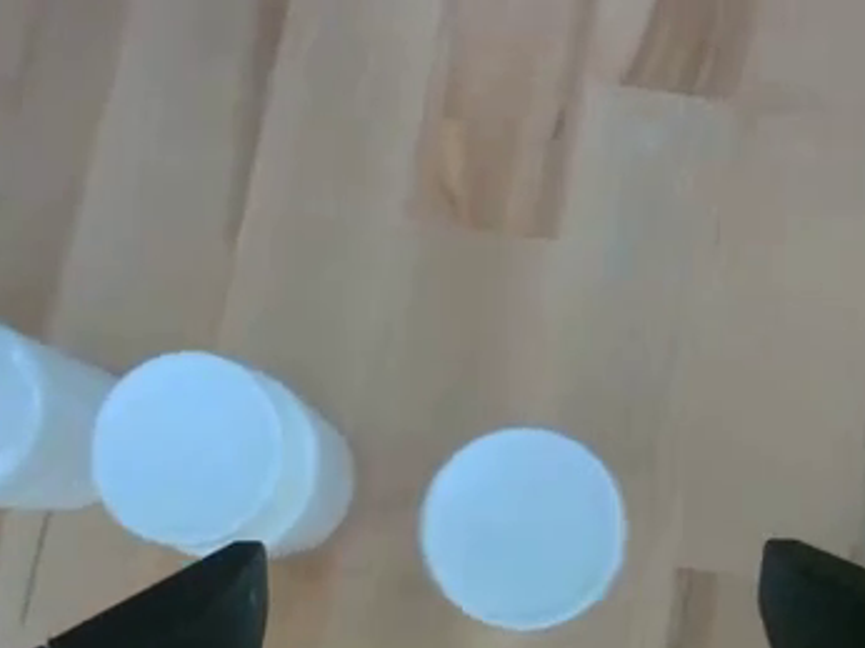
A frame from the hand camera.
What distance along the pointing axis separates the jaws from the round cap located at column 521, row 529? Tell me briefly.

3.4 cm.

